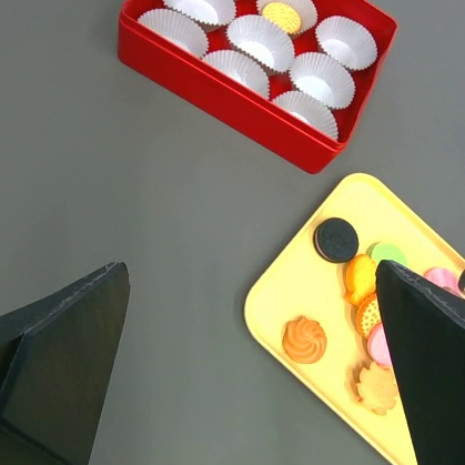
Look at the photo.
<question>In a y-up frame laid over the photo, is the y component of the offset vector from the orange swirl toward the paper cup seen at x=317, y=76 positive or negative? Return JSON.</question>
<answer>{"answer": "positive"}</answer>
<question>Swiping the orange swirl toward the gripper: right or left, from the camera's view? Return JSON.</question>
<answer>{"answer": "left"}</answer>
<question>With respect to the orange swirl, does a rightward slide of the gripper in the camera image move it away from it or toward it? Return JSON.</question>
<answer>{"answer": "toward it"}</answer>
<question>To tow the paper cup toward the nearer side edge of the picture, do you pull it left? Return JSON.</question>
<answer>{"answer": "no"}</answer>
